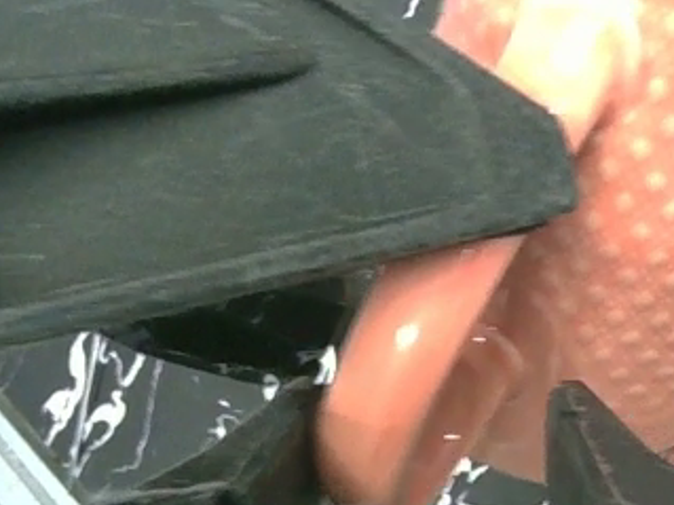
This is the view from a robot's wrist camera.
point (651, 389) distance from viewpoint:
5 inches
point (250, 307) distance from lens:
16 inches
point (506, 81) z-depth:
5 inches
